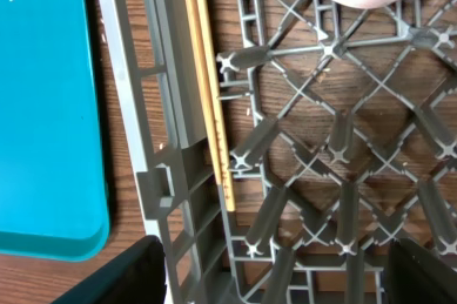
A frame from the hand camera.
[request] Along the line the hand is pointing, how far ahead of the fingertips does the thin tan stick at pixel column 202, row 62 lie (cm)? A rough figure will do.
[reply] The thin tan stick at pixel column 202, row 62 lies ahead of the gripper tips, along the gripper axis, by 18 centimetres.
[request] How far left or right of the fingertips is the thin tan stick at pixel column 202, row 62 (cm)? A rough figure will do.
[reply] Laterally, the thin tan stick at pixel column 202, row 62 lies away from the gripper tips by 5 centimetres to the left.
